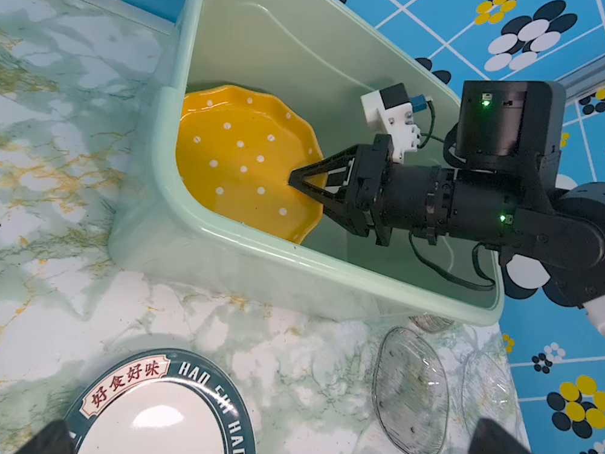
- depth of the yellow scalloped dotted plate seen at x=239, y=159: 418 millimetres
- range the yellow scalloped dotted plate seen at x=239, y=159 to the point at x=553, y=336: 667 millimetres
- real distance the point at x=590, y=153 to the point at x=168, y=195: 805 millimetres
- camera-to-point at x=547, y=151 distance: 303 millimetres
- excess range of the point at x=553, y=336 relative to the point at x=168, y=195: 552 millimetres
- farther one between the point at x=590, y=153 and the point at x=34, y=220: the point at x=590, y=153
- straight-line distance the point at x=325, y=397 to the point at x=34, y=220: 359 millimetres
- the point at x=482, y=99 depth: 315 millimetres
